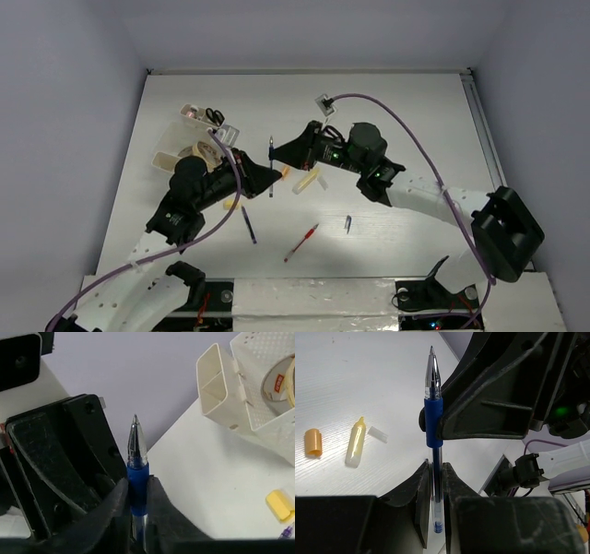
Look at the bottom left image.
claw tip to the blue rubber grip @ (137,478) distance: 1.3 cm
